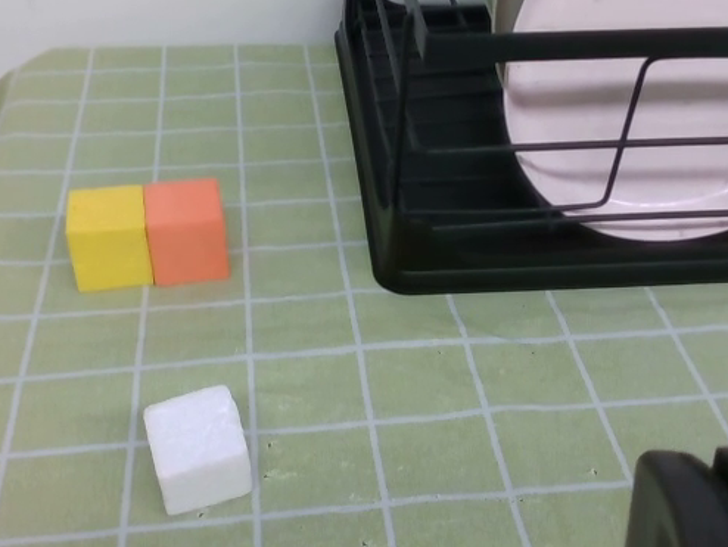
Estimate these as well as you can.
1. Find the depth of the surface at (634, 244). Round it. Reply in plain English.
About 45 centimeters.
2. How far is it from the surface at (372, 0) over to the surface at (47, 118)? Round it. Reply in plain English.
I'd say 24 centimeters.
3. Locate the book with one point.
I don't see any book in this image.
4. Measure the straight-line distance from the surface at (335, 266) to the rack at (435, 220). Round it. Reply in plain English.
Roughly 6 centimeters in a straight line.
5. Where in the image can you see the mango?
I can't spot any mango.
